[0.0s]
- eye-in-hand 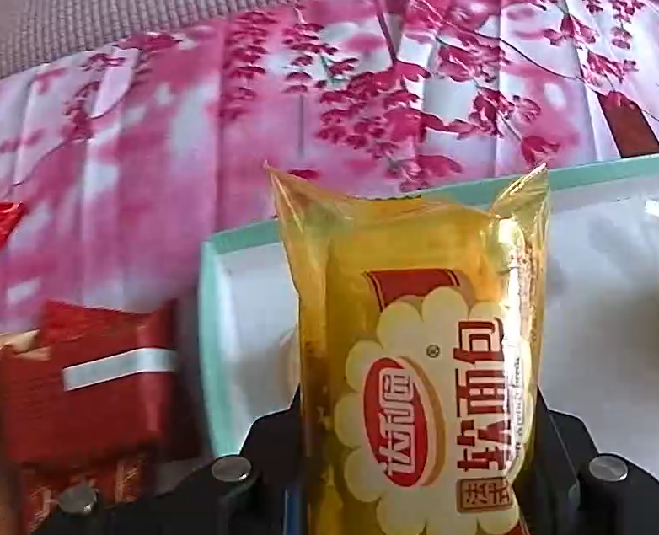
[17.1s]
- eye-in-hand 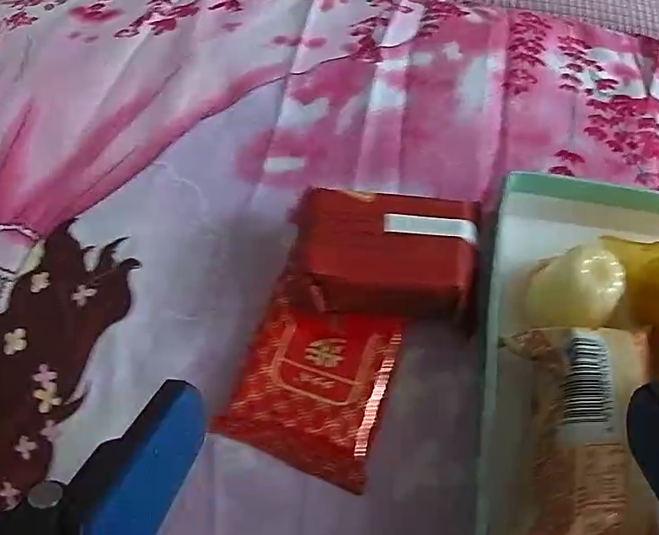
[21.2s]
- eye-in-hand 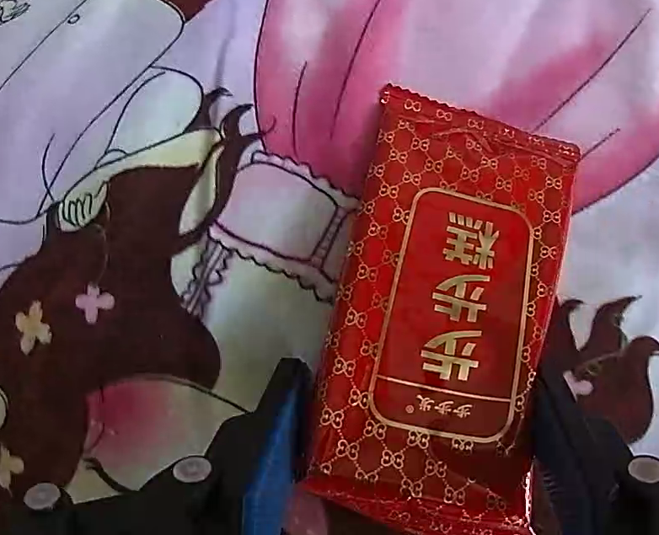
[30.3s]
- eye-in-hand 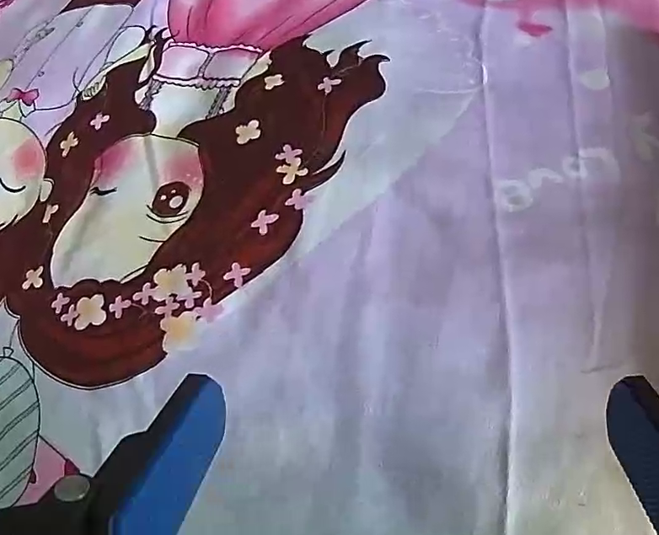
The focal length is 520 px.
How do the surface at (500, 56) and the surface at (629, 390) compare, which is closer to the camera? the surface at (629, 390)
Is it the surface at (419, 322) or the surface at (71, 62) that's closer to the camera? the surface at (419, 322)
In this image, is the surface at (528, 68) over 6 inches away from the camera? yes
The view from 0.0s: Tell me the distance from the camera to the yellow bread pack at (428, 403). around 3.0 inches
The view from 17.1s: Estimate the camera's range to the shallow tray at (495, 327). around 6.9 inches
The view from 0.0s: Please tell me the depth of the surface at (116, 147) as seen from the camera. around 9.6 inches
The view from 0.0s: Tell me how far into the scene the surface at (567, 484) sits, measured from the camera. around 2.8 inches
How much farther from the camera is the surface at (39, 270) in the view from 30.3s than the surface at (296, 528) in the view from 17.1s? 1.9 inches
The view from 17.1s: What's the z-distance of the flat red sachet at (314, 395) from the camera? around 7.3 inches
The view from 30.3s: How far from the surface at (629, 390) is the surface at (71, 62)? around 12.6 inches
